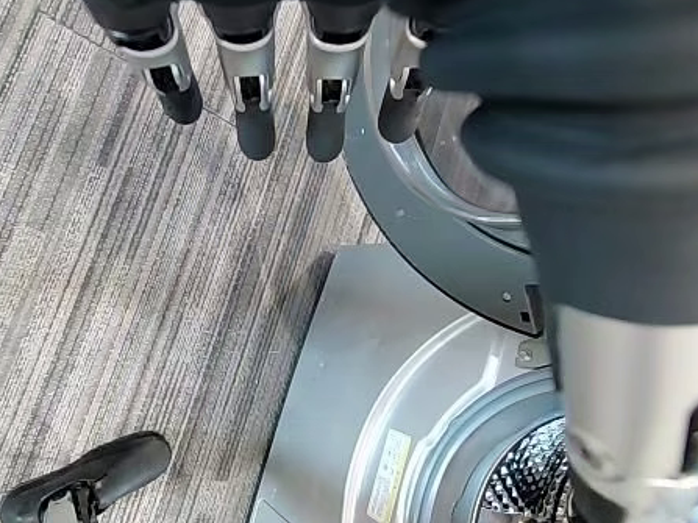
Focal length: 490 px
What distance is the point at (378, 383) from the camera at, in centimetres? Maybe 52.7 centimetres.
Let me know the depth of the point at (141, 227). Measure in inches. Around 22.9 inches.
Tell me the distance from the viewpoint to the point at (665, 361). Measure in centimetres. Around 6.5 centimetres.
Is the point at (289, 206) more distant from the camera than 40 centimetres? yep
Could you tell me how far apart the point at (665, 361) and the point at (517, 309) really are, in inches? Looks like 14.1 inches.
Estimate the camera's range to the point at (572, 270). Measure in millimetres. That's 64 millimetres.
